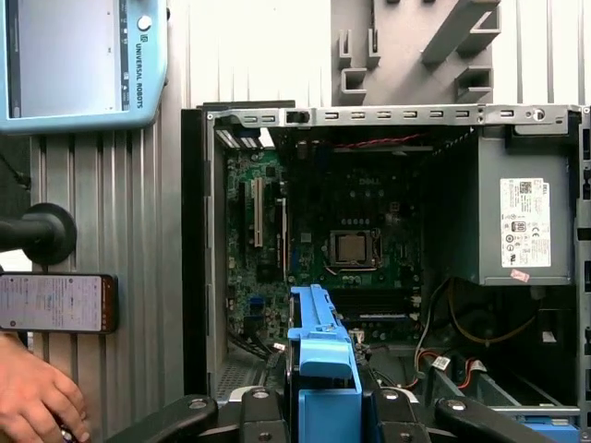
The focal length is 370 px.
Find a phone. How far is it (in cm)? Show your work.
Location: (77, 304)
Opposite edges: (58, 331), (59, 273)
Span in pixels = sqrt((59 - 58)^2 + (331 - 273)^2) = 58 px
True span ≈ 7.6 cm
Depth = focal length * true span / span in pixels = 370 * 7.6 / 58 = 48.5 cm
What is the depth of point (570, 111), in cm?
30.4
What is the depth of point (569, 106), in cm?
30.2
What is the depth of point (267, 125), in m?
0.31
